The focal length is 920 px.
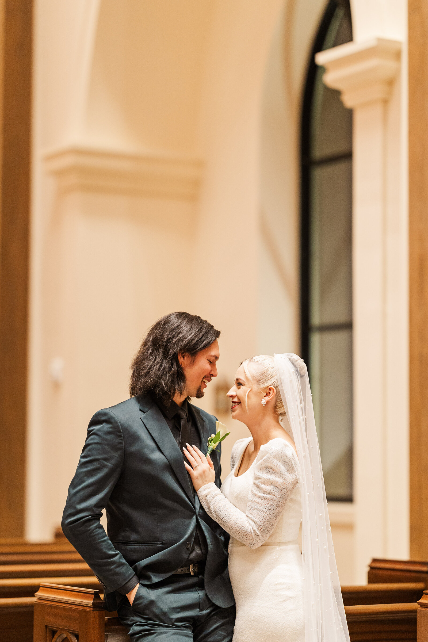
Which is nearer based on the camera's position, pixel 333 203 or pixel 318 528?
pixel 318 528

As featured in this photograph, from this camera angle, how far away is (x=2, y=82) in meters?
8.52

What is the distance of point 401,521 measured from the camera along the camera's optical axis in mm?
5625

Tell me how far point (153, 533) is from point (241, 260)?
499 centimetres

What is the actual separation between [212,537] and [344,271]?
5054mm

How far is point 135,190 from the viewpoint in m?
8.58

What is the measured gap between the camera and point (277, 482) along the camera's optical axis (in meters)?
3.24

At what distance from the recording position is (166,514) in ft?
10.5

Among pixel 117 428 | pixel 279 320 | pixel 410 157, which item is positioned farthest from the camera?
pixel 279 320

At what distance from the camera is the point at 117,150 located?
8383 mm

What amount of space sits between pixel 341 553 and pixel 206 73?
454 centimetres

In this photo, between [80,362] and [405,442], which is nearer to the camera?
[405,442]

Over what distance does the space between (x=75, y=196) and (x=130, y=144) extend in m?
0.71

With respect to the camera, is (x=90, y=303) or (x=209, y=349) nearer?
(x=209, y=349)

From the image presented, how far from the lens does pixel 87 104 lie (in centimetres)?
838

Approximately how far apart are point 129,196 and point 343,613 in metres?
5.74

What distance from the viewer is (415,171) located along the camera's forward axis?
5.28 meters

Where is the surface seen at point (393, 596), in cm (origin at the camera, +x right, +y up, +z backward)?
(85, -130, -433)

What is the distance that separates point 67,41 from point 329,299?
3.50 meters

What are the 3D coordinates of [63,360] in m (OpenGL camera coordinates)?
(-1.40, -0.37, -8.51)

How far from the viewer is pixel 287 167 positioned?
812 cm

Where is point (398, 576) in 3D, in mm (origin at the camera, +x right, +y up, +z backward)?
(914, -1262, -4527)

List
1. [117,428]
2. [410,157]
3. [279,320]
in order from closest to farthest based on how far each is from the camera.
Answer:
1. [117,428]
2. [410,157]
3. [279,320]
